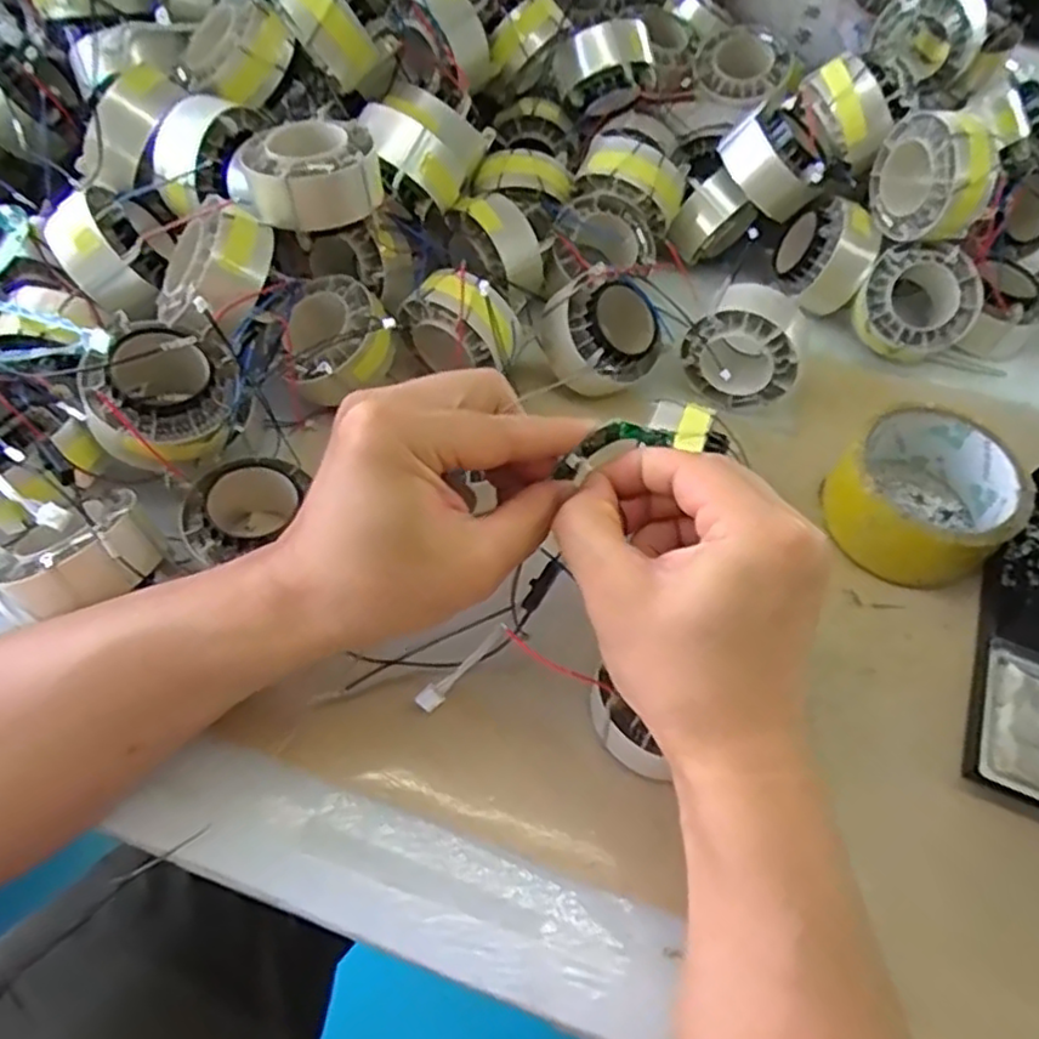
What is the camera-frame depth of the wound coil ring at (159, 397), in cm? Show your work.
Opposite edges: (77, 384), (240, 384)
Actual size across the line of sight ~ 7.5 cm
Size in the image = 240 - 77 = 163 px
Focal length ~ 780 px
Distance = focal length * actual size / size in the image = 780 * 7.5 / 163 = 35.9 cm
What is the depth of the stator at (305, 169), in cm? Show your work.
Opposite edges: (228, 177), (381, 177)
Actual size across the line of sight ~ 7.8 cm
Size in the image = 381 - 228 = 153 px
Distance = focal length * actual size / size in the image = 780 * 7.8 / 153 = 39.8 cm
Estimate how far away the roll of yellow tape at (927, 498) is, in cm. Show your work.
Opposite edges: (854, 564), (989, 430)
Actual size across the line of sight ~ 9.6 cm
Size in the image = sqrt((989 - 854)**2 + (564 - 430)**2) = 190 px
Distance = focal length * actual size / size in the image = 780 * 9.6 / 190 = 39.4 cm
